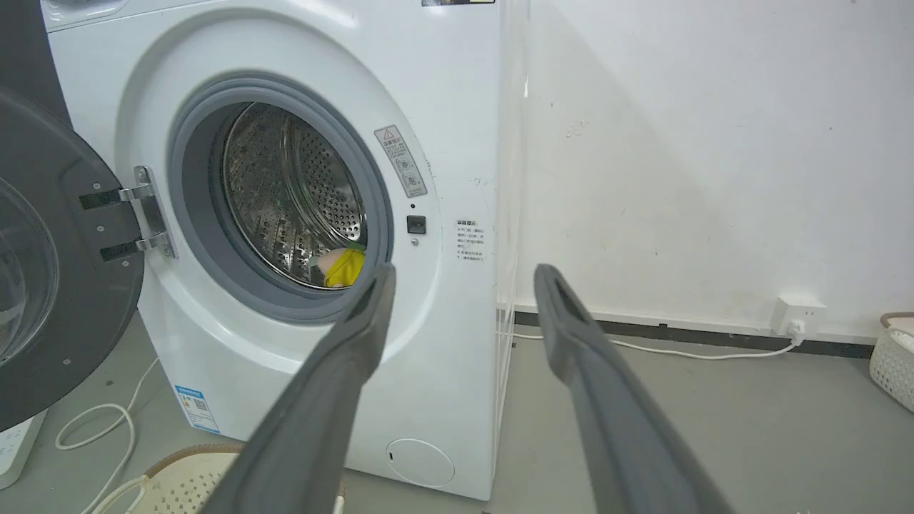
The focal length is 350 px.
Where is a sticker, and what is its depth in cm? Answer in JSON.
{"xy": [388, 134], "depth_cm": 38.0}
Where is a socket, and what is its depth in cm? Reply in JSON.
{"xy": [795, 308], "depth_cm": 79.8}
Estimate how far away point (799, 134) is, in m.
0.69
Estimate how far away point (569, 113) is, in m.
0.79
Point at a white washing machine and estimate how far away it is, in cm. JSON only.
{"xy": [283, 197], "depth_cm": 69.3}
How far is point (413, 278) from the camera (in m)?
0.44
